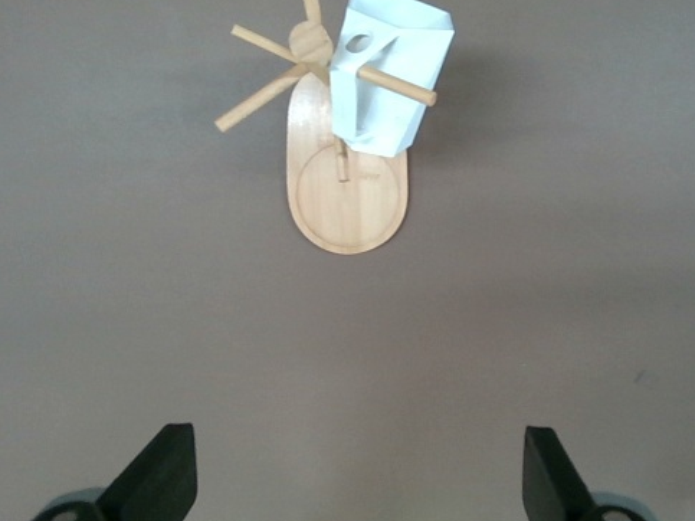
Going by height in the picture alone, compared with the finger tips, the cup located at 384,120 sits higher.
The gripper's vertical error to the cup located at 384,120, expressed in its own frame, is 0.14m up.
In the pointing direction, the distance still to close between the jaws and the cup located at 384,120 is 0.27m.
